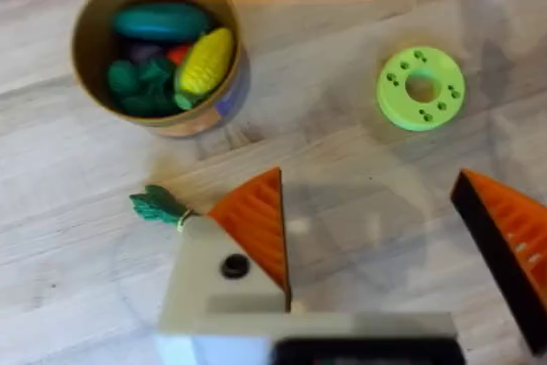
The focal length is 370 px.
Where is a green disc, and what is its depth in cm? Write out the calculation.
Position in the image: (422, 64)
Endpoints: (377, 88), (464, 88)
Apparent size = 464 - 377 = 87 px
Actual size ≈ 9.7 cm
Distance = focal length × actual size / apparent size = 370 × 9.7 / 87 = 41.3 cm
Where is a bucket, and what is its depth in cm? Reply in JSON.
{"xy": [94, 41], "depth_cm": 35.3}
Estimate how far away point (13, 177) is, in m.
0.40
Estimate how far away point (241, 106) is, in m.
0.42
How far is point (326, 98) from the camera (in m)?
0.42
